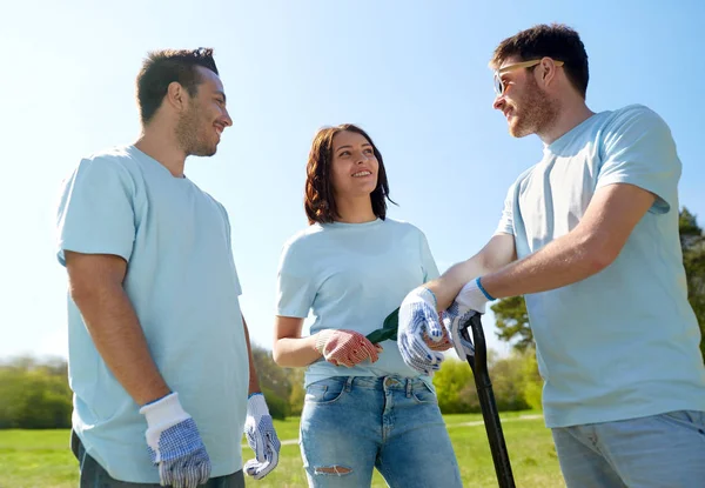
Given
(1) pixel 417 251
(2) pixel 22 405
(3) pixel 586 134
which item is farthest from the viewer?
(2) pixel 22 405

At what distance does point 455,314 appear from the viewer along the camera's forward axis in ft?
7.94

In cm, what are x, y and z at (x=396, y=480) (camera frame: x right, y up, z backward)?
(17, -93, -267)

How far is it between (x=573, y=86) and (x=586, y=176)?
0.51m

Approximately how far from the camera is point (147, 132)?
7.75 ft

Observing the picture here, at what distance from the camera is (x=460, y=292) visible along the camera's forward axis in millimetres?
2412

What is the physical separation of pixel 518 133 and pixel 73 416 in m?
1.88

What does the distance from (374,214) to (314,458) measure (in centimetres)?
120

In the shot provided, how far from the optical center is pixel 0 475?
1502cm

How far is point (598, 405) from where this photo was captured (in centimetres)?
215

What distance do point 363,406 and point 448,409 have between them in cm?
1746

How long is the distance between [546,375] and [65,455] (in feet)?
51.8

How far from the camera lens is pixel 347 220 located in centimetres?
318

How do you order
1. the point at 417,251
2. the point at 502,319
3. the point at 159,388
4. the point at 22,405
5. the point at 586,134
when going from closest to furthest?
the point at 159,388
the point at 586,134
the point at 417,251
the point at 22,405
the point at 502,319

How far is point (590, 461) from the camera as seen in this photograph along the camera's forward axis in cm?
229

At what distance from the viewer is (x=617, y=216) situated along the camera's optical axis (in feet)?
6.71

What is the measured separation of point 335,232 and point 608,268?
1293 millimetres

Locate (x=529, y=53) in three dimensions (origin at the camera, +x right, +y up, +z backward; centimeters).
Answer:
(69, 74, -262)

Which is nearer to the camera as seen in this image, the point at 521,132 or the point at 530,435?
the point at 521,132

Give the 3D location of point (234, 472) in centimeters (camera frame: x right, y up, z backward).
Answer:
(-38, -74, -218)

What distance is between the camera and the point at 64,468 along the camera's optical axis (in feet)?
49.2

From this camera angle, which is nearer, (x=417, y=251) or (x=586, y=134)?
(x=586, y=134)

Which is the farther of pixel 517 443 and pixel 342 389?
pixel 517 443
